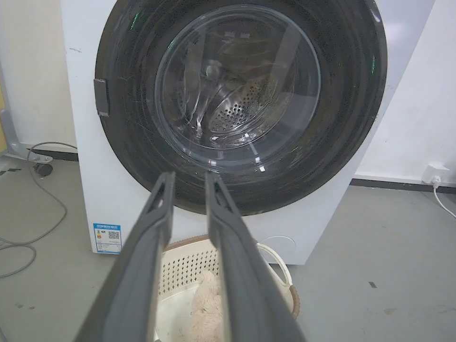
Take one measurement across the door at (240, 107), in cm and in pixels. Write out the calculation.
True span ≈ 48.5 cm
Opposite edges: (96, 107), (378, 107)
Apparent span = 378 - 96 = 282 px
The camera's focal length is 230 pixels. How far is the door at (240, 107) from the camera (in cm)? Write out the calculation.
Distance from the camera = focal length × true span / apparent span = 230 × 48.5 / 282 = 39.6 cm
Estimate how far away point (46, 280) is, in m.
0.593
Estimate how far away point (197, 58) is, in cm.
43.4
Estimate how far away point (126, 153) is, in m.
0.452
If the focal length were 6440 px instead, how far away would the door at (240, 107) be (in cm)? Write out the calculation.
Distance from the camera = focal length × true span / apparent span = 6440 × 48.5 / 282 = 1107.6 cm
